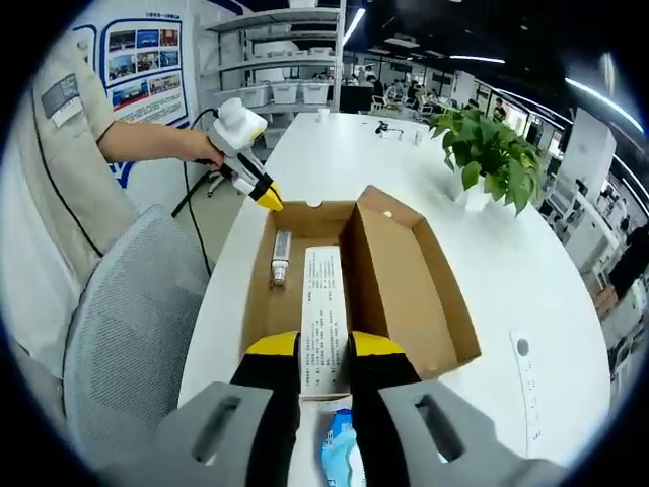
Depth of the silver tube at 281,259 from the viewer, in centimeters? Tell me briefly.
About 35.1 centimetres from the camera.
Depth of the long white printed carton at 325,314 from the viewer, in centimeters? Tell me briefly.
About 12.2 centimetres from the camera.
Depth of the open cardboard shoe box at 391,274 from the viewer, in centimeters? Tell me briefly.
About 28.5 centimetres from the camera.
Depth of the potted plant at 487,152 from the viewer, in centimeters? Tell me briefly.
About 38.4 centimetres from the camera.
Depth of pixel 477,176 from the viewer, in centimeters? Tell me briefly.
About 39.6 centimetres from the camera.
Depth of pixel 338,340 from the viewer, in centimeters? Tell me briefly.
About 10.8 centimetres from the camera.
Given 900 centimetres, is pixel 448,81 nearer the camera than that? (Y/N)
Y
